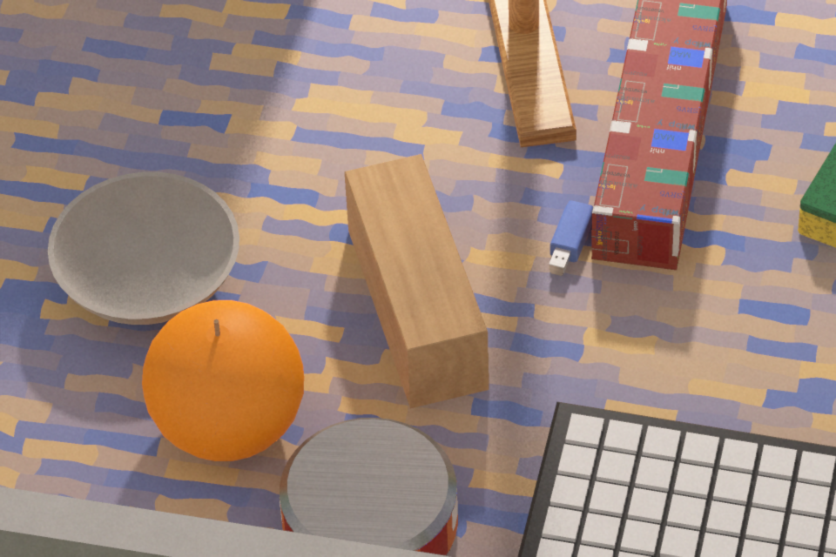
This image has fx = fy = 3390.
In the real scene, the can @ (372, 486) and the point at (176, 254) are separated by 0.20 m, point to point.
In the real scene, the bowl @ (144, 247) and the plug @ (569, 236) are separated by 0.22 m, point to point.
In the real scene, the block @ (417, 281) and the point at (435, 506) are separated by 0.13 m, point to point.
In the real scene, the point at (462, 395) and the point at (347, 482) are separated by 0.10 m, point to point.
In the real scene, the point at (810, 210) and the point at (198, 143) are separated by 0.33 m, point to point.
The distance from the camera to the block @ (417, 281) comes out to 1.68 m.
